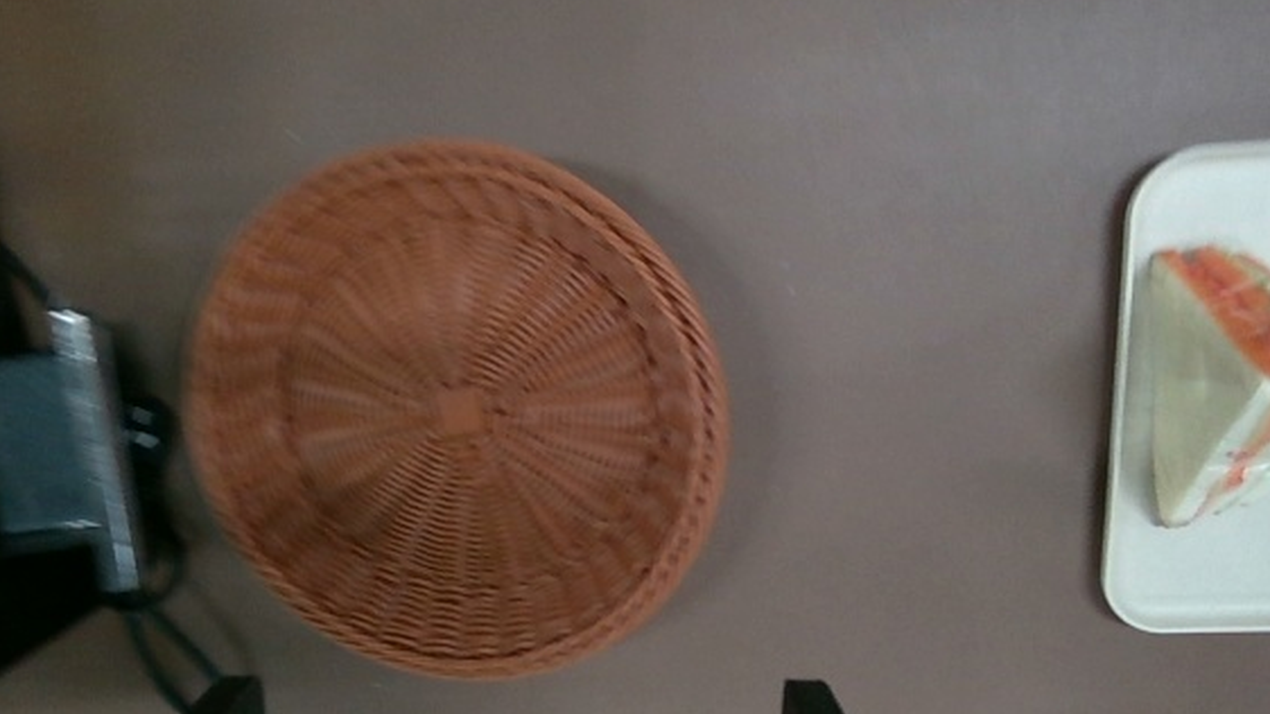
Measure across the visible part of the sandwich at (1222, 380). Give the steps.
True size ~ 13.7 cm
Edge pixels: (1222, 247), (1222, 507)
Size in pixels = 507 - 247 = 260 px
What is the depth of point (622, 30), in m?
0.463
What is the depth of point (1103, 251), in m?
0.463
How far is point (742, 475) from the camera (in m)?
0.511
